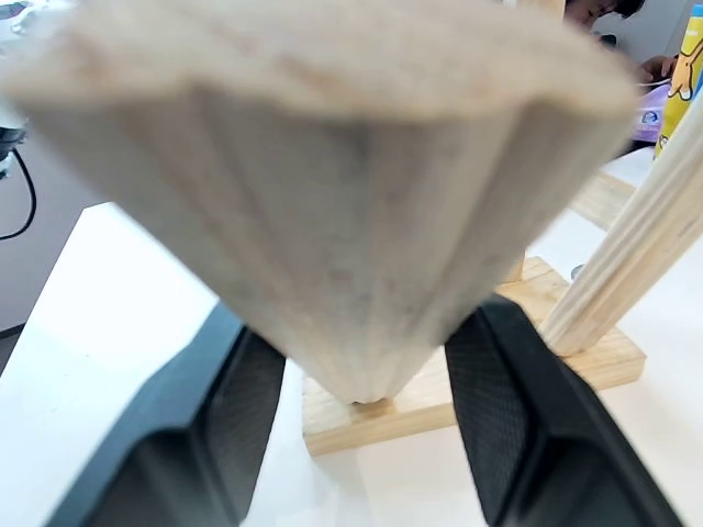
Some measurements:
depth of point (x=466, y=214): 2 inches
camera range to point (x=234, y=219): 2 inches
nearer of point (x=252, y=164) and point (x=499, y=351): point (x=252, y=164)
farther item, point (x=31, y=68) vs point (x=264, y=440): point (x=264, y=440)
